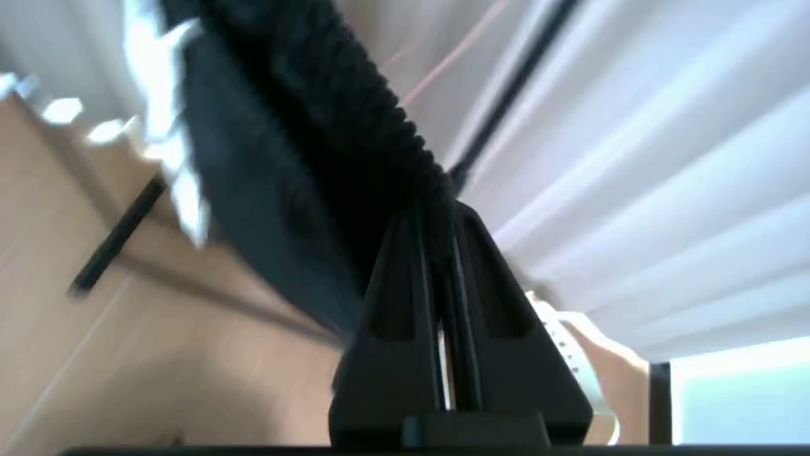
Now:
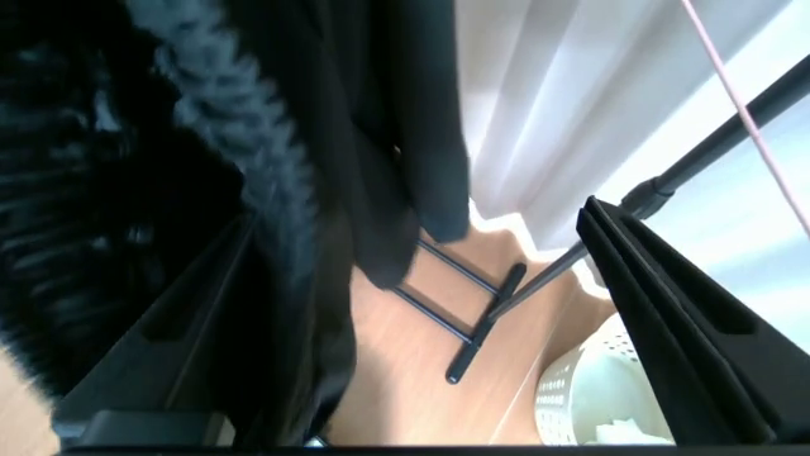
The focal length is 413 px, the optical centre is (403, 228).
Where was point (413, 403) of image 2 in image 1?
[304, 427]
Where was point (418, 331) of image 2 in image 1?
[296, 354]
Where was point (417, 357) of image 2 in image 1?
[299, 381]
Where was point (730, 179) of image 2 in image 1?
[521, 164]
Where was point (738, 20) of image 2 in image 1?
[494, 43]
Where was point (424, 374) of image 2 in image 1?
[310, 395]
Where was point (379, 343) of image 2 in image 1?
[257, 377]
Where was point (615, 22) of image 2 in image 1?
[412, 46]
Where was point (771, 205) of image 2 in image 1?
[550, 180]
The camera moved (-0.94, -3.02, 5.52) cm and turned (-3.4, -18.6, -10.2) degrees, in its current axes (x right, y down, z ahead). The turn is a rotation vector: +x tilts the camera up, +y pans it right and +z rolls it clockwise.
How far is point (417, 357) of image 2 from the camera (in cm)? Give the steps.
Same point in image 1: (299, 381)
Lens distortion: small
Corrected for the turn = (299, 381) rotated by (3.4, 18.6, 10.2) degrees = (413, 341)
Shift in y = 341 - 357 = -16 px
Pixels from centre = 341 - 228 = 113 px
Depth = (focal length × move down - pixels from centre × move ahead) / shift = (413 × (-3.02) - 113 × 5.52) / (-16) = (-1247.26 - 623.76) / (-16) = -1871.02 / (-16) = 116.9 cm
